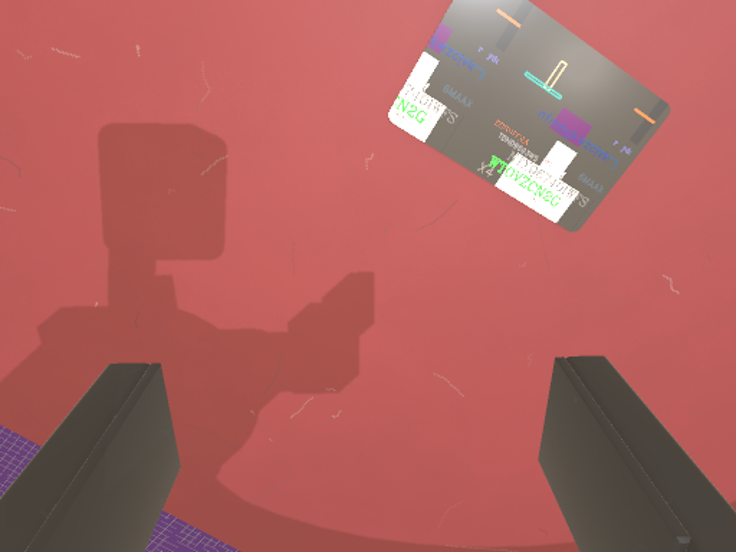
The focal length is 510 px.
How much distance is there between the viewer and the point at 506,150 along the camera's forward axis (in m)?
0.18

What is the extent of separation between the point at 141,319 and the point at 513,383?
15.9 centimetres

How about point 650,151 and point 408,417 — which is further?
point 408,417

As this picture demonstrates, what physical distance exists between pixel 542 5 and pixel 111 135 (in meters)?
0.15

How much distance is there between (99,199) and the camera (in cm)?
18.2

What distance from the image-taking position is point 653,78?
6.83 inches

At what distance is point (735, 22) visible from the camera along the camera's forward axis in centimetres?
16.8

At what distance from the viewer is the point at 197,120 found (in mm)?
173

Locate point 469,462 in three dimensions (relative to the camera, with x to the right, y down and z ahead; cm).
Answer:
(4.8, 8.9, 24.0)

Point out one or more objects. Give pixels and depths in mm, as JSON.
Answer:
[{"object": "card", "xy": [528, 107], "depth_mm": 175}]

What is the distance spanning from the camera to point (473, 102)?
0.17 m

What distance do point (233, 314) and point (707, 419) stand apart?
22.1cm

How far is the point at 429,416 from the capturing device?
228 mm

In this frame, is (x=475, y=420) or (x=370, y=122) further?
(x=475, y=420)

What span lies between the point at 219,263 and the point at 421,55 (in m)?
0.10

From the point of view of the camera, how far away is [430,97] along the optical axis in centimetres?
17.2

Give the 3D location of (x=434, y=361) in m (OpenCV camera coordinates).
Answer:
(0.029, 0.037, 0.217)

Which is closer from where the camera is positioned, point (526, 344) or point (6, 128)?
point (6, 128)
